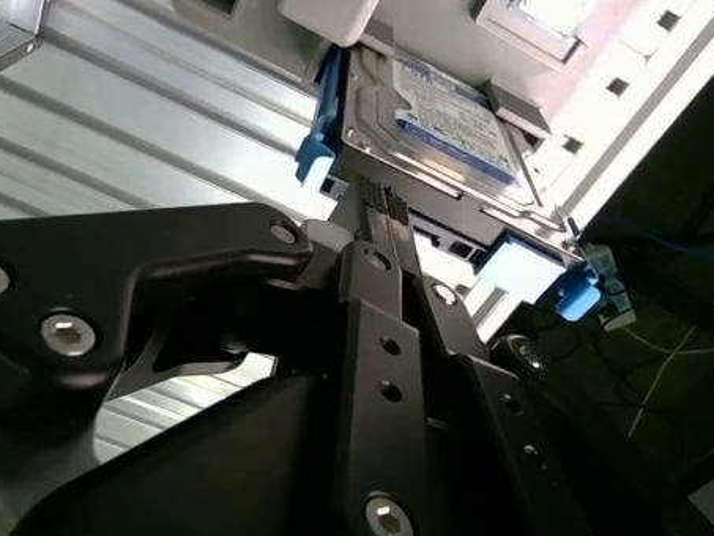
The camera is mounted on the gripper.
Which object has the greater depth, the spot at pixel <572, 374> or the spot at pixel <73, 341>?
The spot at pixel <572, 374>

Which of the spot at pixel <30, 16> and the spot at pixel <79, 418> is at the greater distance from the camera?
The spot at pixel <30, 16>

The spot at pixel <120, 355> is how far from the camera, in centimeters?
7.3 centimeters

Measure the straight-line distance from the spot at pixel <73, 341> to the spot at pixel <79, 418>. [centimeters]
0.9 centimeters

what is distance of the spot at pixel <29, 35> to the camera
[centimeters]
32.5 centimeters

Depth estimate for the spot at pixel <390, 48>, please. [centimeters]
29.7 centimeters

